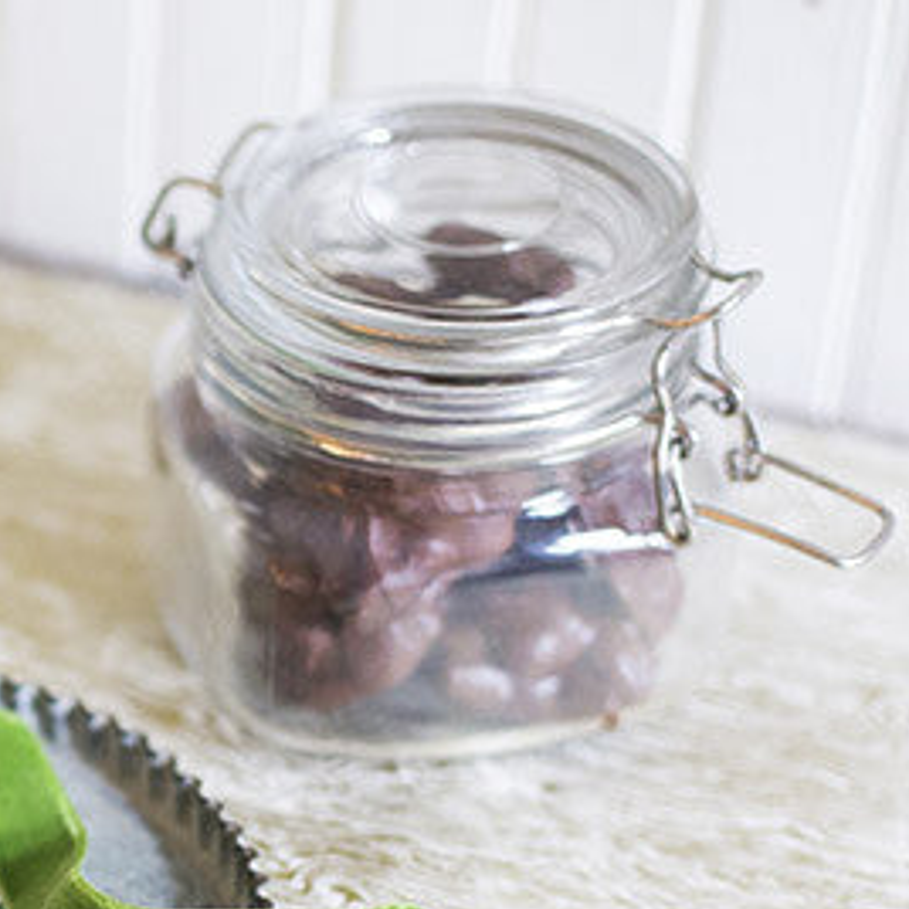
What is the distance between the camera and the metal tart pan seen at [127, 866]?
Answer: 61.9 centimeters.
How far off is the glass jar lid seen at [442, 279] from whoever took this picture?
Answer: 61.0 centimeters.
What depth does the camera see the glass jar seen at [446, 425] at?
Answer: 60.2 centimeters.
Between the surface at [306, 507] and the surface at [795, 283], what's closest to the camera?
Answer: The surface at [306, 507].
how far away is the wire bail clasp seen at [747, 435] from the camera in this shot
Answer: 62.1 centimeters.
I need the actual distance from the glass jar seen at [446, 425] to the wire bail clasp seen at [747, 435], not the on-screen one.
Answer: 6.0 centimeters.
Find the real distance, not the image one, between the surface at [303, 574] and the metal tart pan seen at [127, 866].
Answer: 6.1 centimeters.
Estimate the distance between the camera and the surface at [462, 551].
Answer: 60.7 centimeters.
